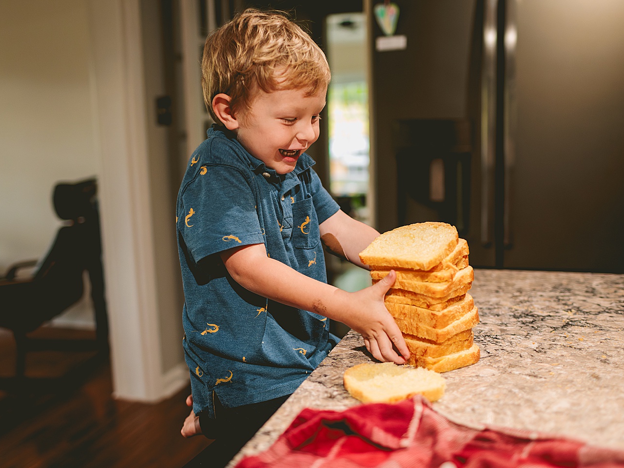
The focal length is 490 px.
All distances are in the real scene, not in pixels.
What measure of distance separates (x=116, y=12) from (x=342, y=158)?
6.40 m

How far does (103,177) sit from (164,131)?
1.38ft

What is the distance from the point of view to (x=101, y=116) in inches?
102

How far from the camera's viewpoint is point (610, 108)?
7.07 feet

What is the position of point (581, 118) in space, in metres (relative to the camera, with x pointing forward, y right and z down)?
(2.19, 1.20, -0.52)

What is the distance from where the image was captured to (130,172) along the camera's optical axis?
2.60 meters

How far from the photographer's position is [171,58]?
9.11 ft

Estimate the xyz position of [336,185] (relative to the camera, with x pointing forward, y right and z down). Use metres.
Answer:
(8.71, 0.43, -0.85)

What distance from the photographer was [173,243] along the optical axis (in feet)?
9.69

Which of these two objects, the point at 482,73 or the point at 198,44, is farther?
the point at 198,44

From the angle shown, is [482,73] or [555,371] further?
[482,73]

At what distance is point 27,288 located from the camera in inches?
118

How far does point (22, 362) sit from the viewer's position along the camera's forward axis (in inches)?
114

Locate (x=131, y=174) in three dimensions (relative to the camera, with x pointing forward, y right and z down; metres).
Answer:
(2.60, -0.95, -0.31)

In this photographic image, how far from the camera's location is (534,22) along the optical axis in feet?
7.13

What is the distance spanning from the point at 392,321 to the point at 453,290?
0.11 metres

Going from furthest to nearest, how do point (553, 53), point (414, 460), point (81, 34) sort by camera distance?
point (81, 34) > point (553, 53) > point (414, 460)

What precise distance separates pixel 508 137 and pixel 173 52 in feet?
6.07

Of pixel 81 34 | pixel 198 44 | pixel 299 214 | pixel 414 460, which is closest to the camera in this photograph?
pixel 414 460

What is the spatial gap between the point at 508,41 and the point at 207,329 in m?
1.94

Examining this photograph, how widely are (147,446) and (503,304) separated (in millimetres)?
1940

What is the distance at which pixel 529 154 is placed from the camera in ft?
7.42
